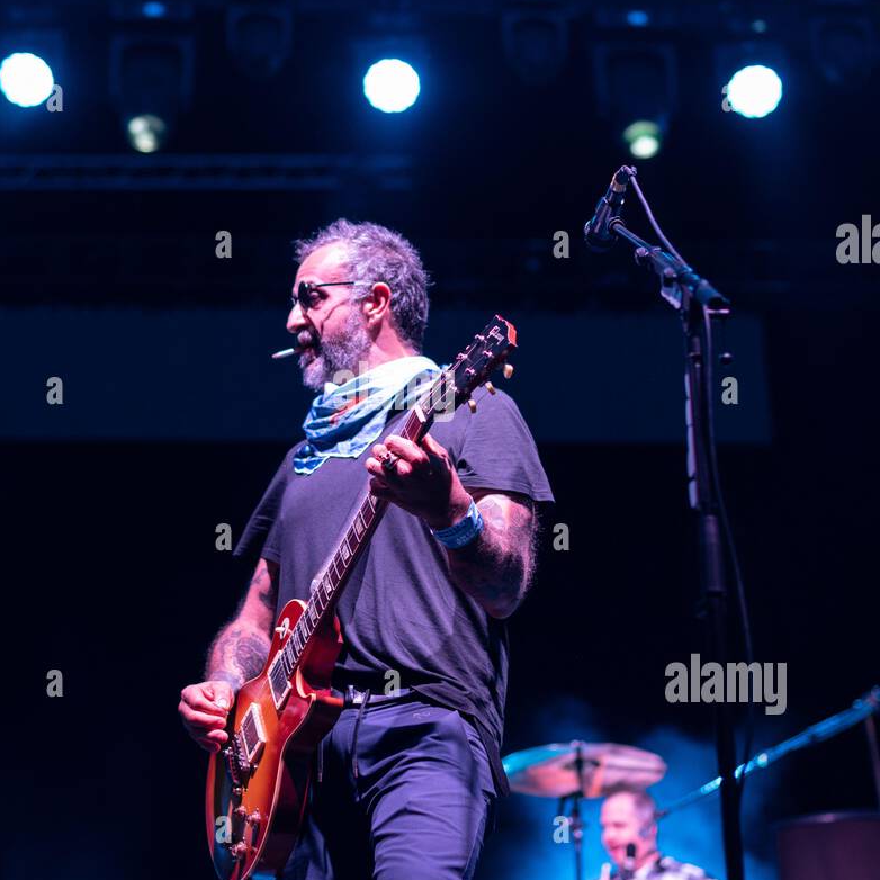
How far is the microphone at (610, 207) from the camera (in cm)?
306.1
